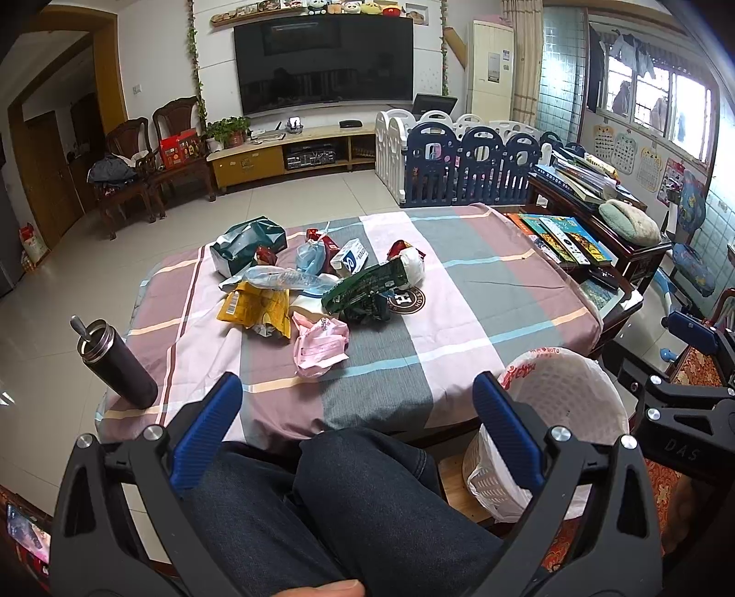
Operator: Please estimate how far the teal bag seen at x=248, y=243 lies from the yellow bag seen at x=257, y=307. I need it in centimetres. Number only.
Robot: 18.6
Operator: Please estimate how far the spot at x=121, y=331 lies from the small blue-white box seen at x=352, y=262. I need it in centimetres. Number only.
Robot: 149.1
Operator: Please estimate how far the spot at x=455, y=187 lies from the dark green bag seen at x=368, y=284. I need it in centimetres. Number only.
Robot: 167.2
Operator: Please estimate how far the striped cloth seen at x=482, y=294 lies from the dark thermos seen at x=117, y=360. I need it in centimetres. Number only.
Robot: 63.7
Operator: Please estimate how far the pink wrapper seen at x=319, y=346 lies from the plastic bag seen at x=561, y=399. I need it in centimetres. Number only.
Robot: 46.6
